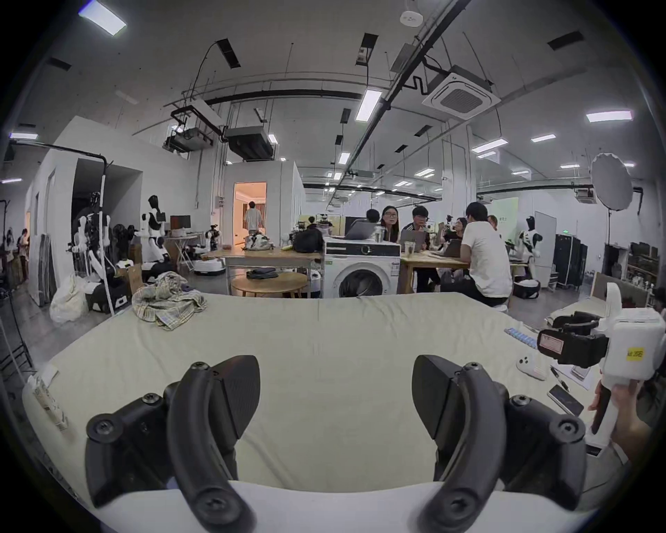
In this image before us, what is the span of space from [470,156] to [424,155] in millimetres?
2155

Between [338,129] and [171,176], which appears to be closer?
[171,176]

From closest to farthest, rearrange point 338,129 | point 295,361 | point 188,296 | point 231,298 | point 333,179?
point 295,361 → point 188,296 → point 231,298 → point 338,129 → point 333,179

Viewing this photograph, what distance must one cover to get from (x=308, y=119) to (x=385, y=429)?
27.363 ft

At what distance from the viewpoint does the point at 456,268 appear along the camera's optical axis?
4.869 ft

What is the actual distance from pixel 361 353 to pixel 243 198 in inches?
265.65

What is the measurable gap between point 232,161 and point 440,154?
7.745 metres

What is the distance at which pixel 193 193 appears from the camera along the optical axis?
187.97 inches

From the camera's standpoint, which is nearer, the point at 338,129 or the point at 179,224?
the point at 179,224

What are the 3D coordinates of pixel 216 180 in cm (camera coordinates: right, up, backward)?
(-363.7, 268.8, -510.4)

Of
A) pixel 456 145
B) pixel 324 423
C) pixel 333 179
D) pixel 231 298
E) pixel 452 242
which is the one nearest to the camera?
pixel 324 423

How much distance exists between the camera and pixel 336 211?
27.251 feet

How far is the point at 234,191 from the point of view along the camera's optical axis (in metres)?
5.695

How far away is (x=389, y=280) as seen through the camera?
1.511 m

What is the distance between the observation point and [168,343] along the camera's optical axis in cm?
47.2

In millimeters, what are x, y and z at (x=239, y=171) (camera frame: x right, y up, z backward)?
(-3108, 3167, -5599)

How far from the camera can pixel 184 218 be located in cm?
424.3

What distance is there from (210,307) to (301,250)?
937 mm

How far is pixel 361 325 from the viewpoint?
76.3 cm

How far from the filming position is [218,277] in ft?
11.097

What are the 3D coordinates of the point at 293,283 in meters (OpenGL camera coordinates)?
(-0.362, -0.150, -1.794)

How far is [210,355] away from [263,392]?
228 mm

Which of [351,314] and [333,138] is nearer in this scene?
[351,314]
